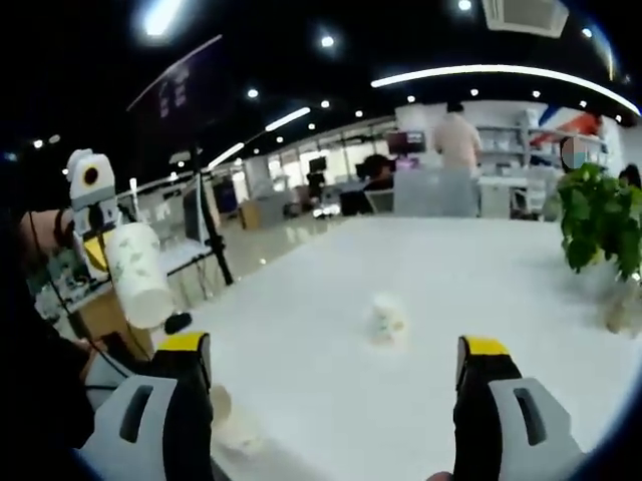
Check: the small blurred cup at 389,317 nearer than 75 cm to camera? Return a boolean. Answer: True
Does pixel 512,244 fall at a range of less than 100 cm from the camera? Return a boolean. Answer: True
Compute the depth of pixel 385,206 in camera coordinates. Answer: Roughly 200.2 cm.
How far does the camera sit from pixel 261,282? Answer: Roughly 67.9 cm.
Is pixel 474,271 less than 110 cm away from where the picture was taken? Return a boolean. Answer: True
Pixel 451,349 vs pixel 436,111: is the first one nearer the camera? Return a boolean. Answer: True
